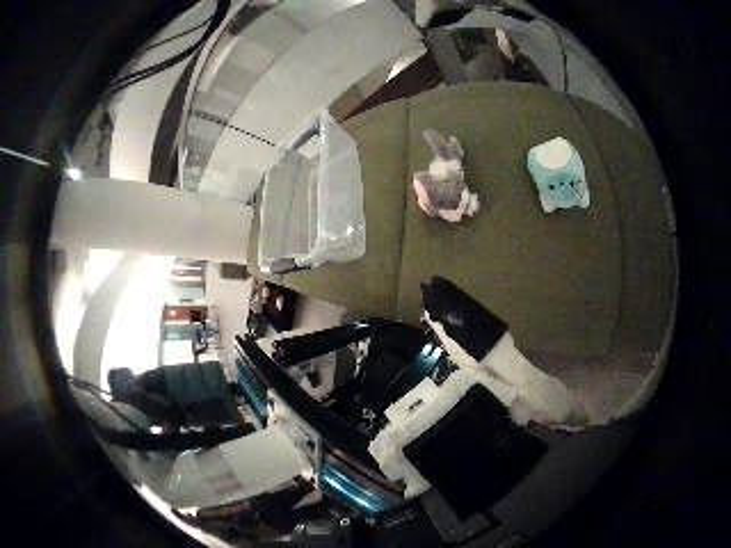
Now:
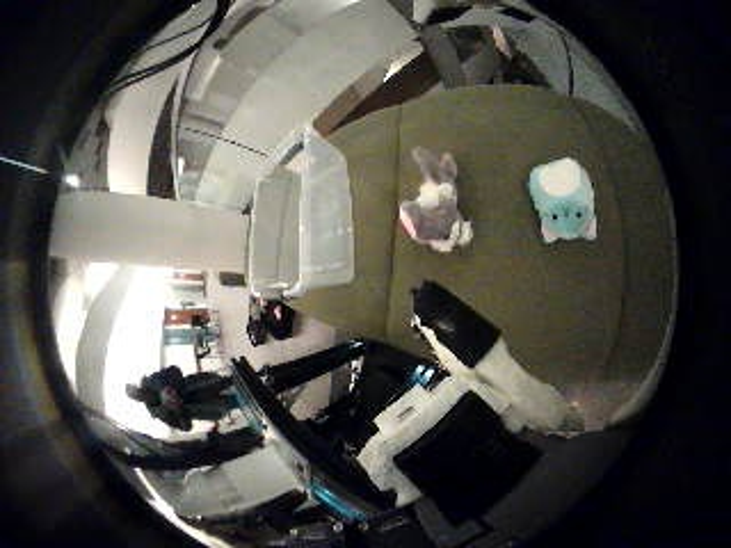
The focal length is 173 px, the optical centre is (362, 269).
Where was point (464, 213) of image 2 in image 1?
[471, 187]
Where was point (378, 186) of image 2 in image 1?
[387, 167]
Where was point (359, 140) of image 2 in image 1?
[370, 126]
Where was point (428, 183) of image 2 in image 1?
[437, 160]
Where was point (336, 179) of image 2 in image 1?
[349, 160]
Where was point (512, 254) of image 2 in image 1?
[516, 225]
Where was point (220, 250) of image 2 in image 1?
[223, 238]
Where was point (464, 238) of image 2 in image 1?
[472, 208]
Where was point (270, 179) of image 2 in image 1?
[281, 163]
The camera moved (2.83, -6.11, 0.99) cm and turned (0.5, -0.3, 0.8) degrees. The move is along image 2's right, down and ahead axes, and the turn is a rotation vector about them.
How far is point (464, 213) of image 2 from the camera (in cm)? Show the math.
Match in image 1: (471, 187)
Lens distortion: too large to triangulate
Depth by eye: about 30.0 cm
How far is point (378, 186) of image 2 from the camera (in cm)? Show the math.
Match in image 1: (387, 167)
Lens distortion: too large to triangulate
Depth by eye: about 43.9 cm
